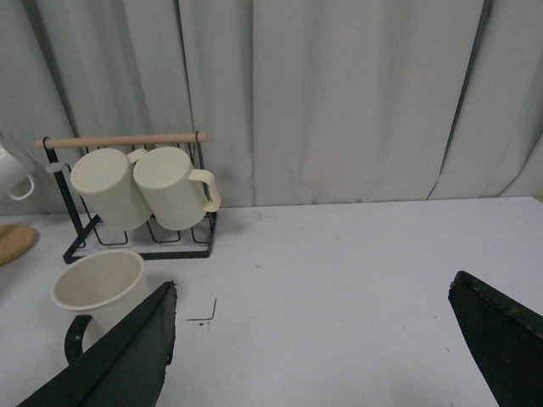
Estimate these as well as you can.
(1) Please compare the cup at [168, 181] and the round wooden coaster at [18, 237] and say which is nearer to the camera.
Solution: cup
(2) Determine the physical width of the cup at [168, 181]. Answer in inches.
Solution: 3.4
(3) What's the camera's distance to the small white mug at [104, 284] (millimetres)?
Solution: 416
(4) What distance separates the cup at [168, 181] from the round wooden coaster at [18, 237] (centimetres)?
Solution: 34.5
